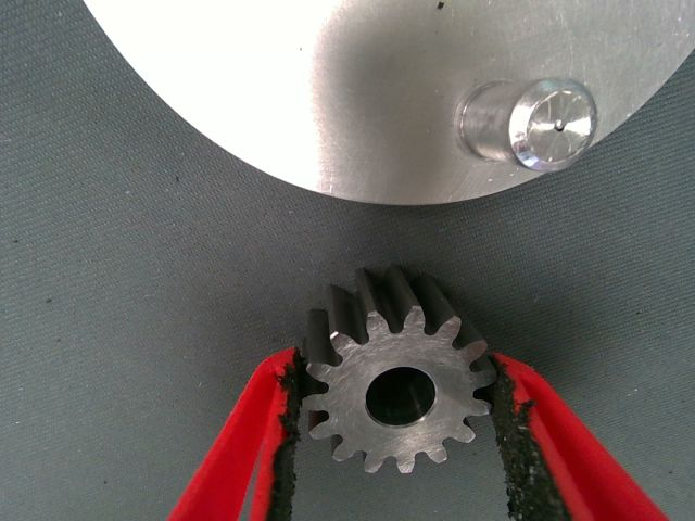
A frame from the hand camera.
**Is the spot at pixel (x=177, y=417) located more distant from the camera compared to the bare carrier pin seen at (x=539, y=123)? Write 1 for yes and 0 for no.**
1

**Tell me whether the carrier disc seen at (x=358, y=98) is closer to the camera than the spot at pixel (x=86, y=490). Write 1 for yes and 0 for no.**
1

**Estimate how far the planetary gear seen at (x=395, y=393) lies from the bare carrier pin seen at (x=539, y=123) in the physical scene. Answer in inches. Use a full sentence.**
Going straight from the bare carrier pin seen at (x=539, y=123) to the planetary gear seen at (x=395, y=393) covers 2.4 inches.

